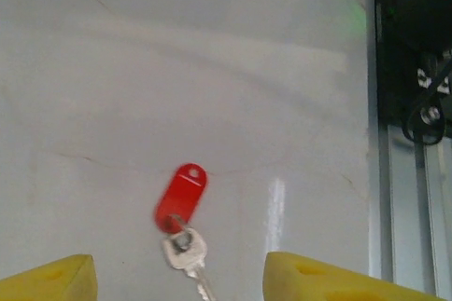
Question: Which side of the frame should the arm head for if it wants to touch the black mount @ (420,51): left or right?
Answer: Right.

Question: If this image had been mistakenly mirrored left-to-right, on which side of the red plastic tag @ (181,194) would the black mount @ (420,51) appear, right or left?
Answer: Left.

